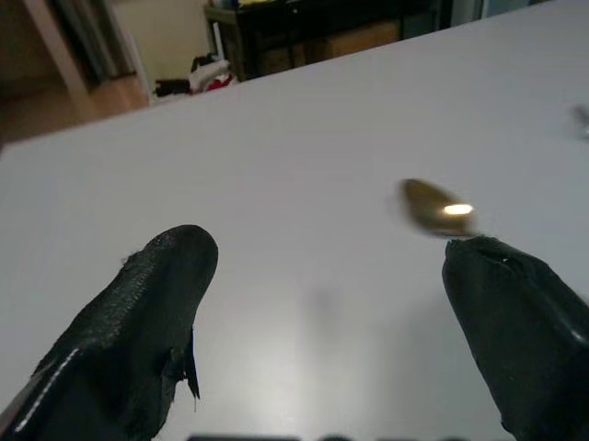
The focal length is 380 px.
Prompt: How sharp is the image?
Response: Somewhat blurry

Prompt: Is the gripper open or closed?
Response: The gripper is open.

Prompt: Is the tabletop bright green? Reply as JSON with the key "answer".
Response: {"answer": "no"}

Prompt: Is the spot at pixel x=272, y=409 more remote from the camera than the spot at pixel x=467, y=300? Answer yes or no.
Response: yes

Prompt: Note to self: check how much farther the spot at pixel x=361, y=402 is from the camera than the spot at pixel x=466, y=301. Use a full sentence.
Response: The range offset of the spot at pixel x=361, y=402 beyond the spot at pixel x=466, y=301 is 76 mm.

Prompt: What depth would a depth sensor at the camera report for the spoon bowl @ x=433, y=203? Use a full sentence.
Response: The spoon bowl @ x=433, y=203 lies at roughly 239 mm from the camera.

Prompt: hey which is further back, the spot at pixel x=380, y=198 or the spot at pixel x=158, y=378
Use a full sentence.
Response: Of the spot at pixel x=380, y=198 and the spot at pixel x=158, y=378, the camera is farther from the spot at pixel x=380, y=198.

